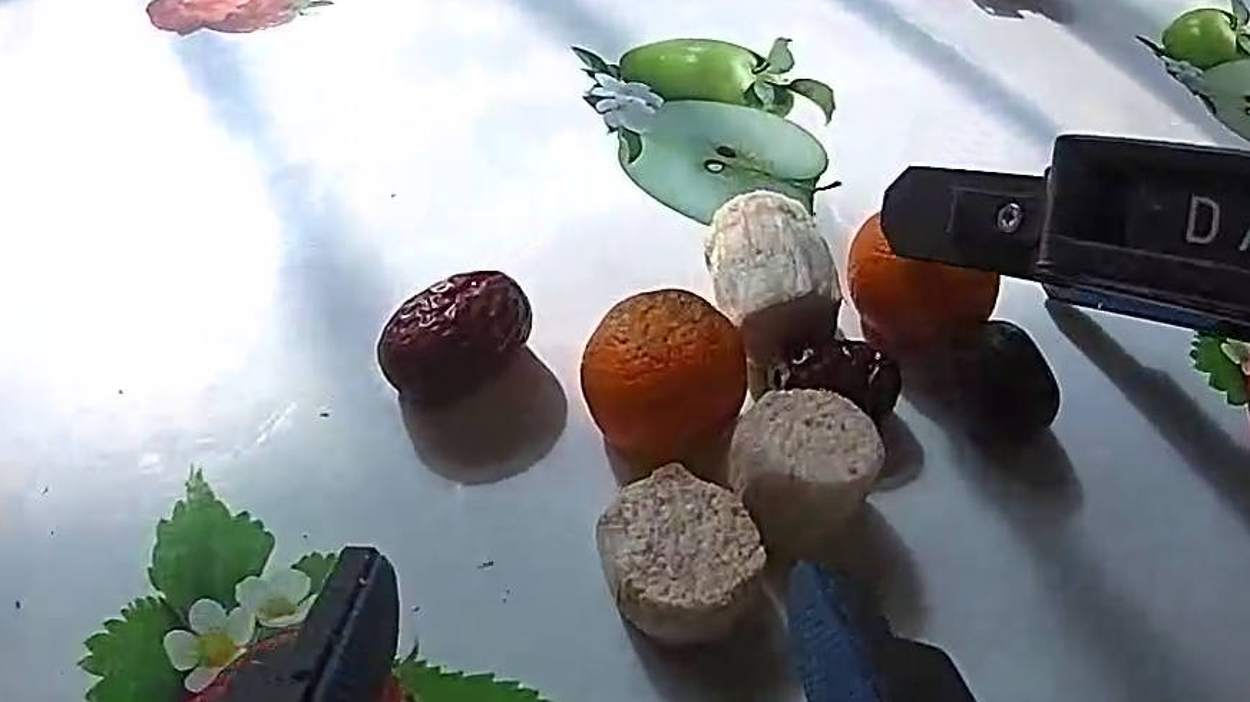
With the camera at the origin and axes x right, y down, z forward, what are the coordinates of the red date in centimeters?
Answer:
[-2.6, 0.0, 16.3]
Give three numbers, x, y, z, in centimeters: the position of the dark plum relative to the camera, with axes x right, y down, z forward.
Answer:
[8.6, 0.9, 16.8]
